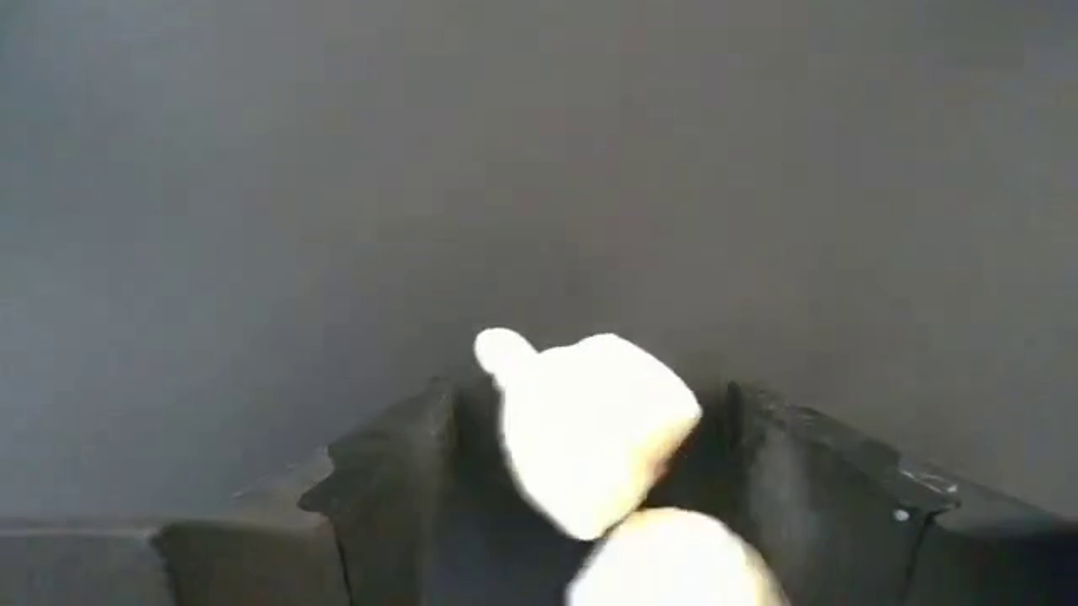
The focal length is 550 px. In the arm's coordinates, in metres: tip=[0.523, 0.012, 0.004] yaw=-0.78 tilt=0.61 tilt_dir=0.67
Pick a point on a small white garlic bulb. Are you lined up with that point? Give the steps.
Small white garlic bulb: at (590, 428)
Where the gripper would land if lowered straight down: (594, 404)
Error right in the image ~ -0.003 m
Error up in the image ~ -0.006 m
Image right, in the arm's axes = (cos(yaw), sin(yaw)) = (cos(-0.78), sin(-0.78)) = (0.711, -0.703)
Image up, in the arm's axes = (-sin(yaw), cos(yaw)) = (0.703, 0.711)
Move = error right * image right + error up * image up = -0.003 * (0.711, -0.703) + (-0.006) * (0.703, 0.711) = (-0.006, -0.002) m
New position = tip + move = (0.523, 0.012) + (-0.006, -0.002) = (0.517, 0.010) m
Length of the move = sqrt((-0.006)**2 + (-0.002)**2) = 0.006 m
Lined up (within 0.02 m)? 0.006 < 0.02, so yes
